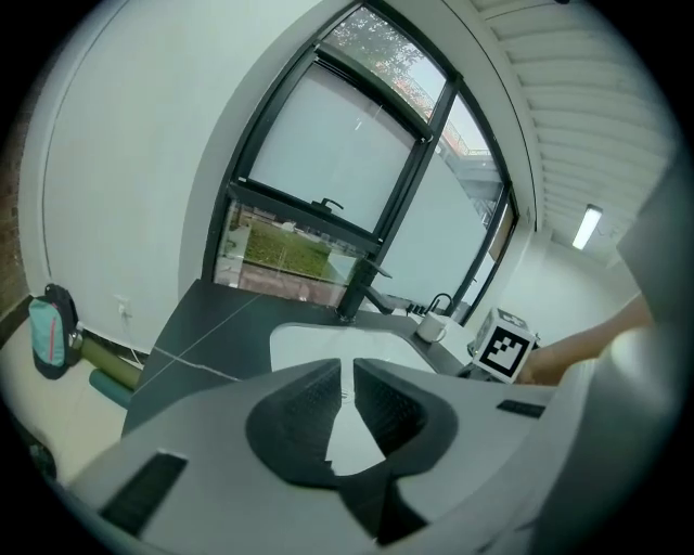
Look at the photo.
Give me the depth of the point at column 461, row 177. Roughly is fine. 160 cm
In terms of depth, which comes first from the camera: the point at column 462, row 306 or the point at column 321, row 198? The point at column 321, row 198
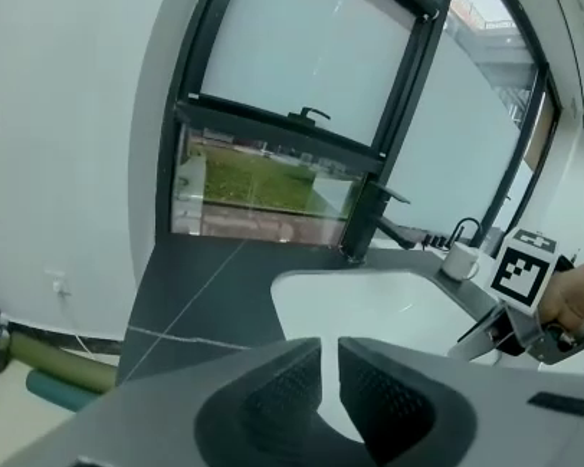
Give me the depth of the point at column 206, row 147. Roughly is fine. 99 cm
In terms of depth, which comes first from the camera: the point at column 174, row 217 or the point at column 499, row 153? The point at column 174, row 217
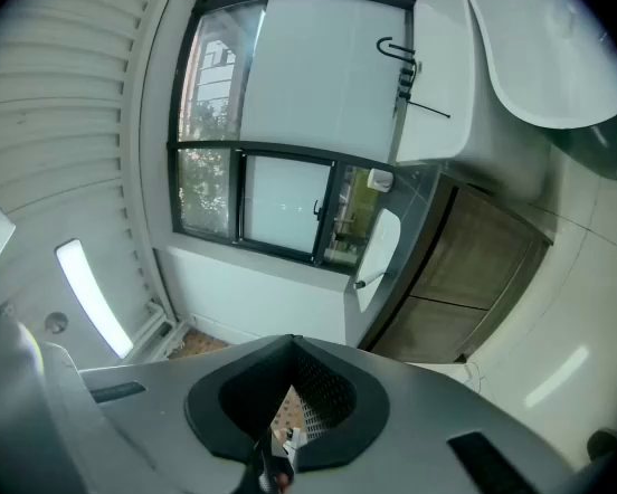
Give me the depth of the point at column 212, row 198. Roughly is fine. 203 cm
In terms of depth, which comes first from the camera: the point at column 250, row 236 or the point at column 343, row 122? The point at column 343, row 122
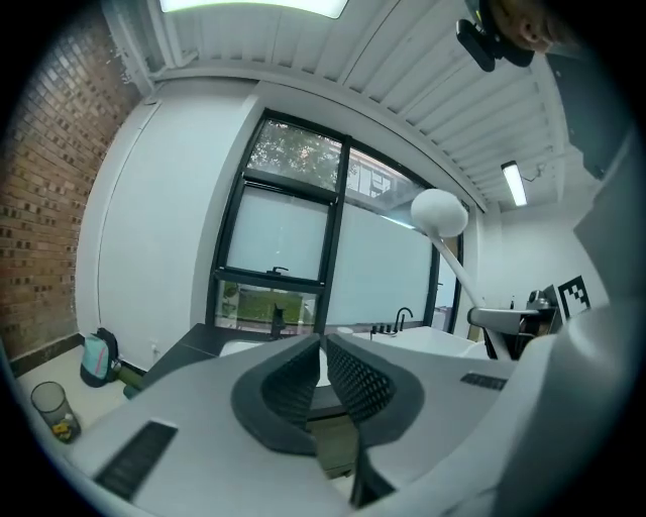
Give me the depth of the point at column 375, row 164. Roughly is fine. 233 cm
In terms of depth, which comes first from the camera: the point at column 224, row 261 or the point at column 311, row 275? The point at column 224, row 261
